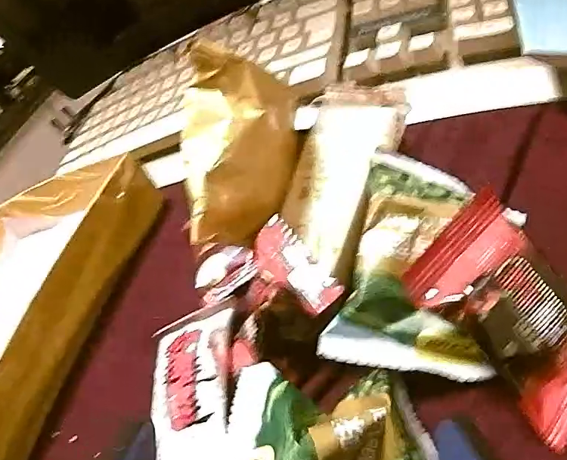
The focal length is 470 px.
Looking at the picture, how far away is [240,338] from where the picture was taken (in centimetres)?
17.2

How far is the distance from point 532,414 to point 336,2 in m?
0.281

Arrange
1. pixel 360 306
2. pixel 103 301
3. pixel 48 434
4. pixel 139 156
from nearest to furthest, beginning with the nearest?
pixel 360 306
pixel 48 434
pixel 103 301
pixel 139 156

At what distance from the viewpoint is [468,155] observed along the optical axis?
7.36 inches

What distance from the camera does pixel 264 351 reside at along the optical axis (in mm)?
145

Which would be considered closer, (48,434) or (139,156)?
(48,434)

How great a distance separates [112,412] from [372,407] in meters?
0.134

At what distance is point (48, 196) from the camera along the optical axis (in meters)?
0.356

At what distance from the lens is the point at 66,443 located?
0.625ft

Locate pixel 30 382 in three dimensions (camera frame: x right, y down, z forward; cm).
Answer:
(-12.8, 7.2, 20.0)

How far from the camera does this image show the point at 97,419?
0.191 meters

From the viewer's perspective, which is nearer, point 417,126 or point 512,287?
point 512,287

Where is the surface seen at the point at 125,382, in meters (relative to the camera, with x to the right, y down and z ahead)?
(-0.073, 0.068, 0.197)

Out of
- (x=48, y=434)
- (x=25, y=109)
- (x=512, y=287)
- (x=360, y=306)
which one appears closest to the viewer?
(x=512, y=287)

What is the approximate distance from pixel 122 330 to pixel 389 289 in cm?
15.4

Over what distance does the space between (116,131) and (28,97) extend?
96.9 centimetres

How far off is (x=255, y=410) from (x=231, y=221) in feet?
0.210

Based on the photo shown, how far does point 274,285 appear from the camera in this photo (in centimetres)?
13.9

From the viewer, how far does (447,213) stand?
0.128 meters

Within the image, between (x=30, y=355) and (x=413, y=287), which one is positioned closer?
(x=413, y=287)

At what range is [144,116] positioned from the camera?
1.160 ft

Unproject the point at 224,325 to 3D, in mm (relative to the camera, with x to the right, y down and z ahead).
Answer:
(-23, 37, 178)

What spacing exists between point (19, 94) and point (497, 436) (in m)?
1.469
